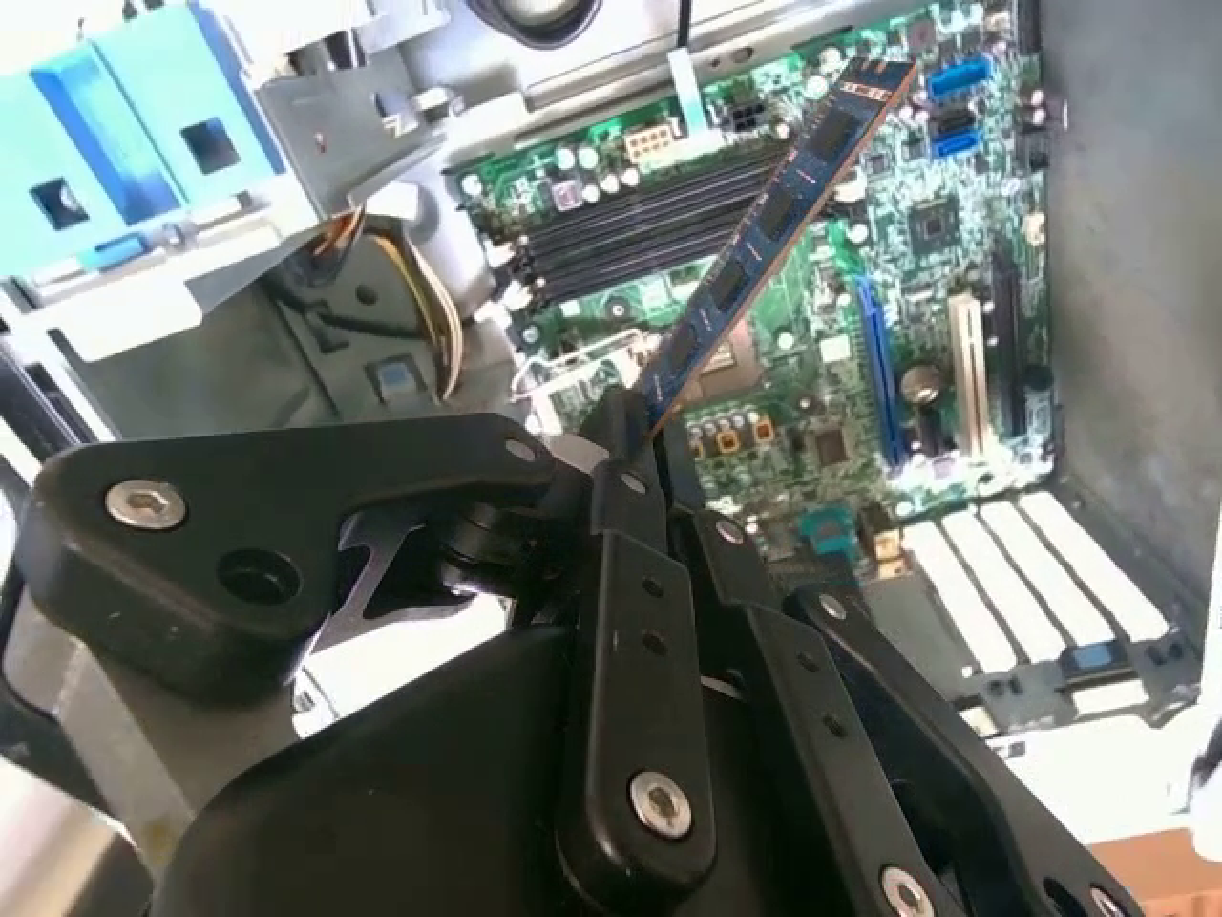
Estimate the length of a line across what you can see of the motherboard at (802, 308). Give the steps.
Physical size ≈ 25.2 cm
Edge pixels: (732, 76), (884, 575)
Apparent size = √((884 - 732)² + (575 - 76)²) = 522 px
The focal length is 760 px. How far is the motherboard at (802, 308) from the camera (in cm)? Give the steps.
Distance from the camera = focal length × physical size / apparent size = 760 × 25.2 / 522 = 36.7 cm
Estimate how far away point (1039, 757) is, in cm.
27.6
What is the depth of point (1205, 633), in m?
0.301
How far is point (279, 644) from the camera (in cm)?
6.6
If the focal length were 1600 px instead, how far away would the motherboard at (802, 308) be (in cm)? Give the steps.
Distance from the camera = focal length × physical size / apparent size = 1600 × 25.2 / 522 = 77.2 cm
